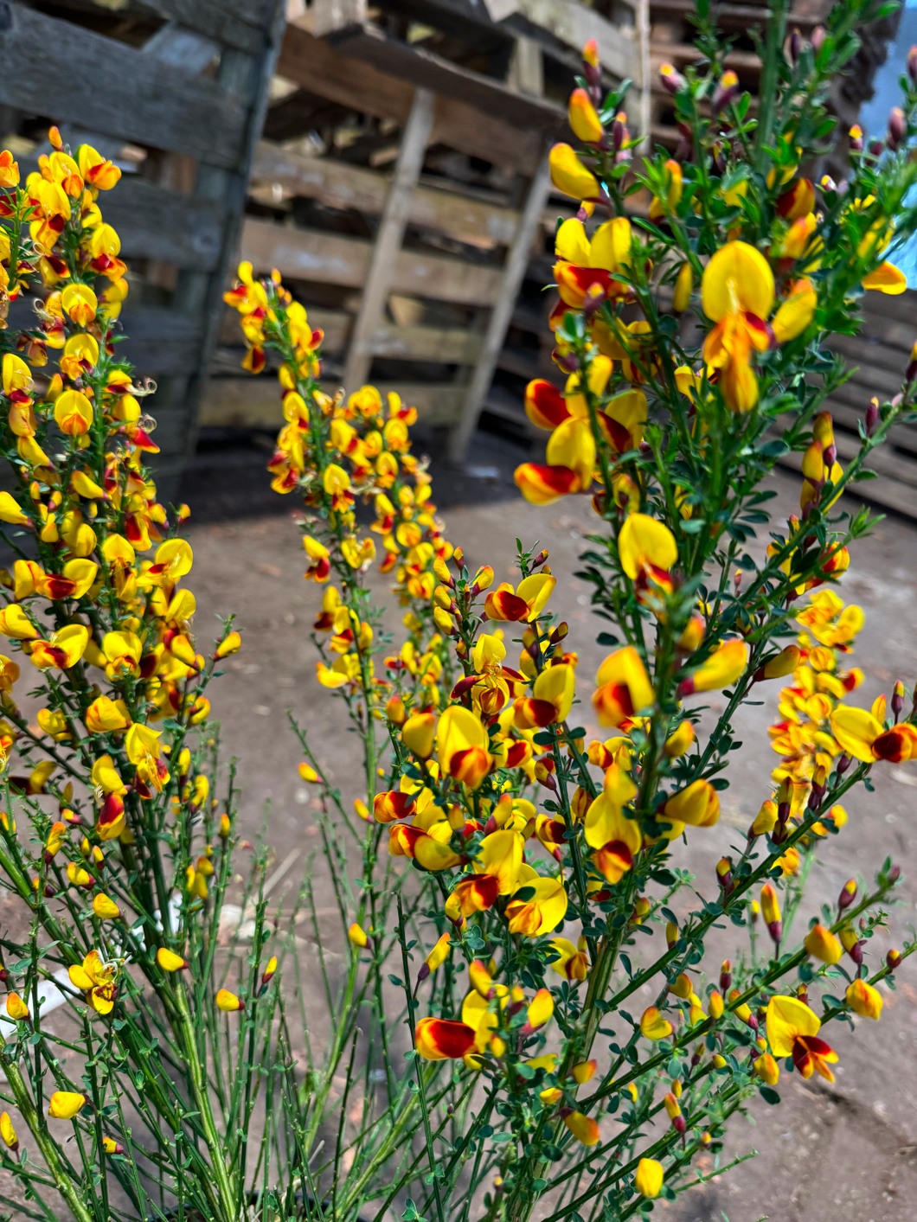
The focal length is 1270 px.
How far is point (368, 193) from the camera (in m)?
2.828
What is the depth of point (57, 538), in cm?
123.3
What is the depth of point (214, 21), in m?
2.273
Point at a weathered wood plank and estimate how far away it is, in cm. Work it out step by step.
Pixel: (503, 310)
Endpoints: (456, 459), (547, 154)
Span in pixels = sqrt((547 - 456)^2 + (459 - 154)^2) = 318 px
Physical span ≈ 85.0 cm
Distance = focal length * physical span / span in pixels = 1270 * 85.0 / 318 = 339.5 cm
